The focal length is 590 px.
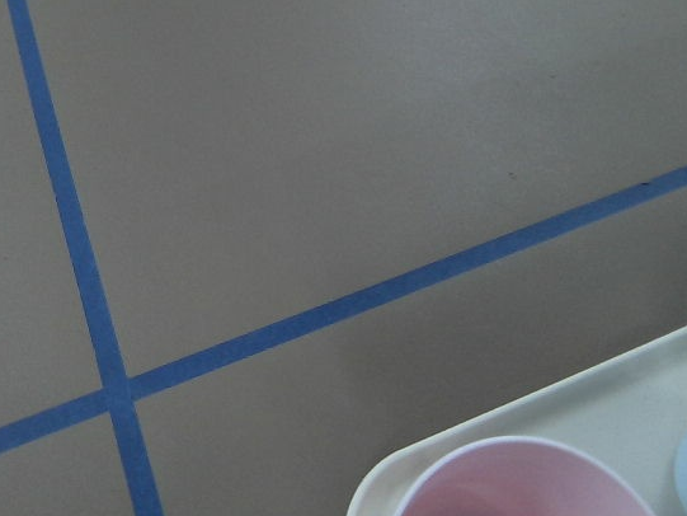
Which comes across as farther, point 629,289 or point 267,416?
point 629,289

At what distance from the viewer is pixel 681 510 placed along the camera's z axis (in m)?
0.232

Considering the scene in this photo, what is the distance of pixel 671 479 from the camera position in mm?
237

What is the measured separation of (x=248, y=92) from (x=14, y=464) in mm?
201

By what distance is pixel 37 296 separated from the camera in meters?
0.257

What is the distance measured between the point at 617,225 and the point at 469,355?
101mm

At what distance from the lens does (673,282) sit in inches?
10.78

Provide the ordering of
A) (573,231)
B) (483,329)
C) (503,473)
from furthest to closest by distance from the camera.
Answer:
(573,231), (483,329), (503,473)

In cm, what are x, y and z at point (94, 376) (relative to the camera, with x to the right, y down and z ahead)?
(-10.3, 4.9, 24.4)

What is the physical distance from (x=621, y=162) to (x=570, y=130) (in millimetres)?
30

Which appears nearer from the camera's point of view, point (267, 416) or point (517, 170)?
point (267, 416)

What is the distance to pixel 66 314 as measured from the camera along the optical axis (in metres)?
0.254

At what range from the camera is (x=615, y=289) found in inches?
10.68

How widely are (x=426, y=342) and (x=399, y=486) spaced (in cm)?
6.0

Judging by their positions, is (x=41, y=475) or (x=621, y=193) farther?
(x=621, y=193)

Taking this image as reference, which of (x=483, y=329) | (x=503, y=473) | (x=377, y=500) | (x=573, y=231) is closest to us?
(x=503, y=473)

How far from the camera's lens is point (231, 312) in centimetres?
25.8

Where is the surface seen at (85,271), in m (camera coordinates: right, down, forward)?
(-0.115, 0.006, 0.262)

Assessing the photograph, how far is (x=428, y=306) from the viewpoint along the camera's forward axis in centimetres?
26.4

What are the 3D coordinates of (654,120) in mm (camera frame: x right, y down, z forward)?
(164, -73, 313)

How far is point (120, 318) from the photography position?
25.5 cm

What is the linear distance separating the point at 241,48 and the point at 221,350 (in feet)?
0.553
